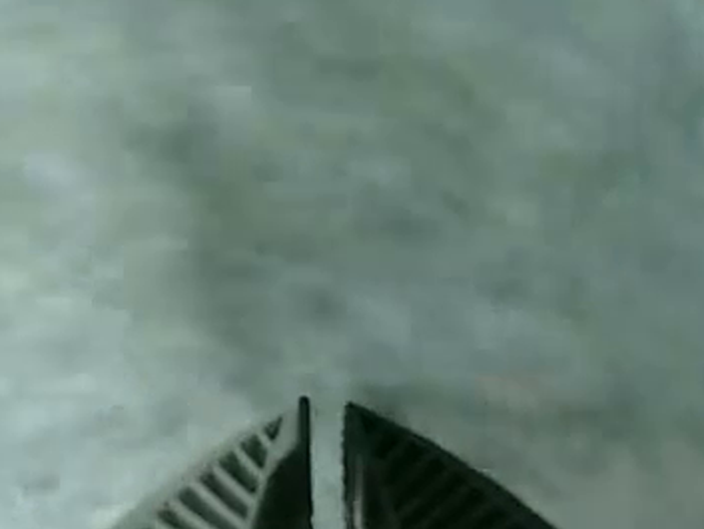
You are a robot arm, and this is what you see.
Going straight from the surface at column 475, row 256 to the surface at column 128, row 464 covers 64 millimetres.
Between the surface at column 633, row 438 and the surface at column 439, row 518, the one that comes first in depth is the surface at column 439, row 518.
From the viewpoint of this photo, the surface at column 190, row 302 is 142 millimetres away.
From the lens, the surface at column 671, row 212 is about 130 millimetres away.
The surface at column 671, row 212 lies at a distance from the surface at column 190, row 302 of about 74 millimetres.
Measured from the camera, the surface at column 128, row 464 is 145 millimetres away.
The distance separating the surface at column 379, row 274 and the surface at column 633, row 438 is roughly 45 millimetres.
